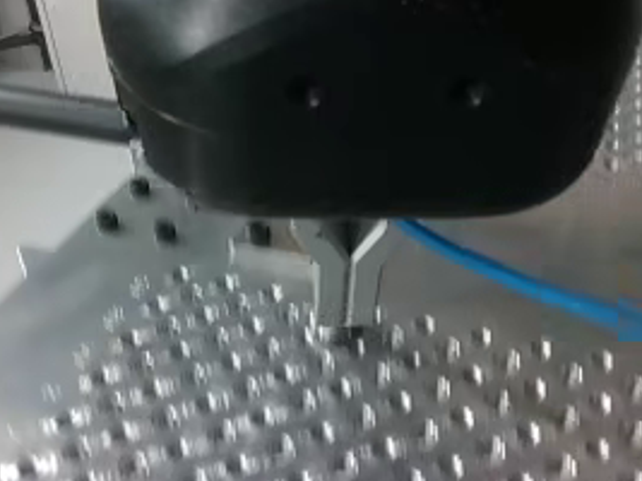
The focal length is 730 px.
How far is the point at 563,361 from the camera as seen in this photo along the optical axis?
254mm

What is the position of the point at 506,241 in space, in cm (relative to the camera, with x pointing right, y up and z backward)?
(7.7, -0.1, -31.1)

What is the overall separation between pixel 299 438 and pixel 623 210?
7.38 inches

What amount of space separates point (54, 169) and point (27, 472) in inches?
63.22

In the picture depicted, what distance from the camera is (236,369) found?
25.2cm

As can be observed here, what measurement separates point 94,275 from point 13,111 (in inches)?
10.06

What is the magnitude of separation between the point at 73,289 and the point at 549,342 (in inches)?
7.19

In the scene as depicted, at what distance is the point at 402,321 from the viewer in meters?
0.27

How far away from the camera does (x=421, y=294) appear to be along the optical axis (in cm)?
28.3

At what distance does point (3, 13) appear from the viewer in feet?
6.77

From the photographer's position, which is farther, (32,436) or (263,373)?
(263,373)

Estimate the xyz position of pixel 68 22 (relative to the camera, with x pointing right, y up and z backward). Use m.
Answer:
(-0.607, 0.523, -1.752)

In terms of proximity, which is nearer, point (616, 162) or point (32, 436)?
point (32, 436)

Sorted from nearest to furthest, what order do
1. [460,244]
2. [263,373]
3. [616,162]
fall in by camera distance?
1. [263,373]
2. [460,244]
3. [616,162]

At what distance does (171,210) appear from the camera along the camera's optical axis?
0.33m

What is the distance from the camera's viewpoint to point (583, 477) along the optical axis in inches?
8.45

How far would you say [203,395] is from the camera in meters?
0.24
